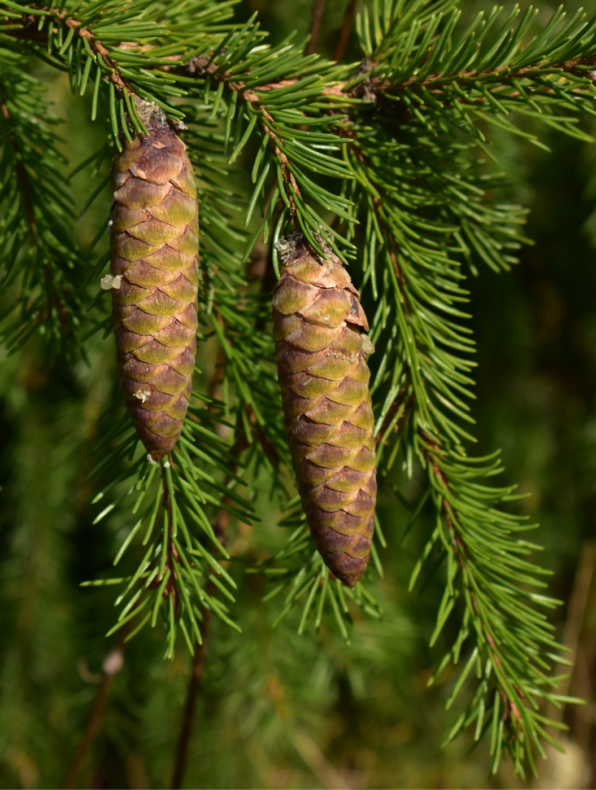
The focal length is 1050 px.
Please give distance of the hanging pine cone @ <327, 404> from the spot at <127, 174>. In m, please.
Close to 0.084m.

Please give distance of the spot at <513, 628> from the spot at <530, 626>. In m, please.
Close to 0.006m.

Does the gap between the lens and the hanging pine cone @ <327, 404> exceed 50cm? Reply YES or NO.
NO

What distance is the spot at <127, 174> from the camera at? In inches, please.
The camera is 11.4in from the spot at <127, 174>.

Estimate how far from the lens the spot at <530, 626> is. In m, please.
It's about 0.347m away.

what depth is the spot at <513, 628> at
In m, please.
It's 0.349m away.

